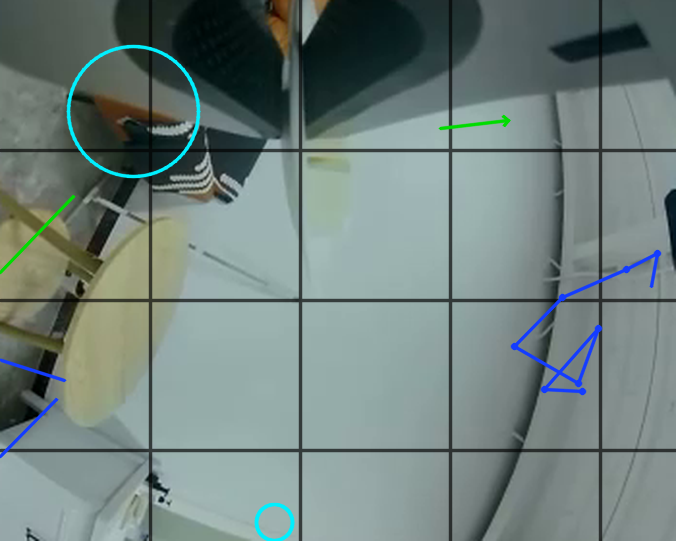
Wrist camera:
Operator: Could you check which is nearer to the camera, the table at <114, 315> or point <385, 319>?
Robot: the table at <114, 315>
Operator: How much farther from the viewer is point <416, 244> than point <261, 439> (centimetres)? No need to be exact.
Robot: 40 centimeters
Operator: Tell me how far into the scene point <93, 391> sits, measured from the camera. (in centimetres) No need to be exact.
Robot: 44 centimeters
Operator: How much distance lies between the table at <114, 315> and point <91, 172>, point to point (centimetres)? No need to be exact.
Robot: 94 centimeters
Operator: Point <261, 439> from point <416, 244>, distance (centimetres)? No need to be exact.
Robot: 121 centimeters
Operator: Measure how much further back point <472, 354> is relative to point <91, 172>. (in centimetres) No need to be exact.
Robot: 56 centimeters
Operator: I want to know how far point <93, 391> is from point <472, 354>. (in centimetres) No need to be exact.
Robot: 163 centimeters
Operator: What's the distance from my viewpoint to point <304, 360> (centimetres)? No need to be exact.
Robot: 126 centimeters
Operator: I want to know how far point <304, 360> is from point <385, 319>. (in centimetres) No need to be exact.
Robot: 43 centimeters
